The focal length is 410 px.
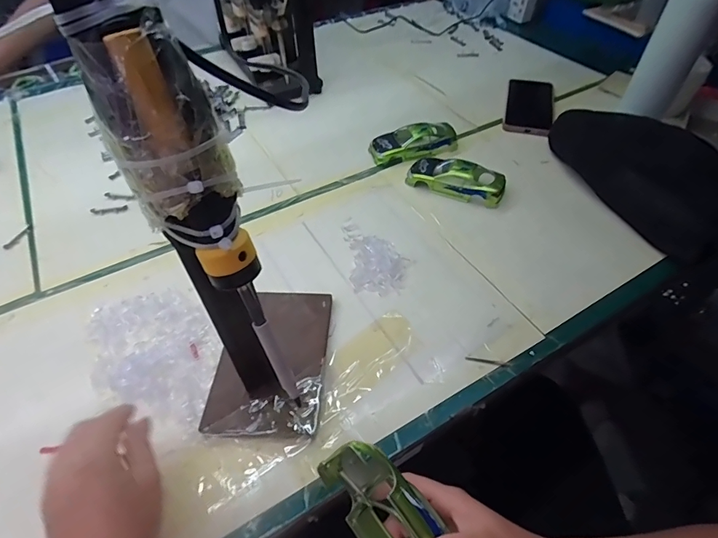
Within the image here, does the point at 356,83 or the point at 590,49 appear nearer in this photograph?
the point at 356,83

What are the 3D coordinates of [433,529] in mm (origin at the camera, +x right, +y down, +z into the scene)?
(48, 167, 265)

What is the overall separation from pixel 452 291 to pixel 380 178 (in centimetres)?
21.0

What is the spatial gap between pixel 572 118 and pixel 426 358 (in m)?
0.402

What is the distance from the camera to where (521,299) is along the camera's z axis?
44.4 centimetres

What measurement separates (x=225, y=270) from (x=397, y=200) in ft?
1.231

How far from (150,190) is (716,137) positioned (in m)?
0.716

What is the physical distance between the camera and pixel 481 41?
84.3 cm

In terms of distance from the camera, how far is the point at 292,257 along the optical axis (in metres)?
0.494

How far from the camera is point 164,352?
40.4 cm

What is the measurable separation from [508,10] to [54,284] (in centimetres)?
99.9

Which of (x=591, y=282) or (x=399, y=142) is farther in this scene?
(x=399, y=142)

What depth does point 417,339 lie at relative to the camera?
419 millimetres

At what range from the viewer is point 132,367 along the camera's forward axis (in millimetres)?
390

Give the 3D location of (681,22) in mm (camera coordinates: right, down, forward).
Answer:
(371, -284, 477)

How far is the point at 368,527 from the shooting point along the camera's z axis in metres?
0.295

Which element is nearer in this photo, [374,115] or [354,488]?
[354,488]

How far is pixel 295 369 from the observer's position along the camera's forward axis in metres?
0.401

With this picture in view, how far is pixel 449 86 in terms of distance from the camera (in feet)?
2.397

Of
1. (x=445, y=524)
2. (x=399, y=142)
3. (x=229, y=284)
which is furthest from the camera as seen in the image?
(x=399, y=142)

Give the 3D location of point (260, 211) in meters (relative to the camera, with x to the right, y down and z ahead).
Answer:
(-0.129, -0.075, 0.543)

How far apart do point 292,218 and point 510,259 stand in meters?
0.272

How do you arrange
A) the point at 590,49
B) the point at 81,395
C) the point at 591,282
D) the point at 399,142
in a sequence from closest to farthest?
the point at 81,395 → the point at 591,282 → the point at 399,142 → the point at 590,49
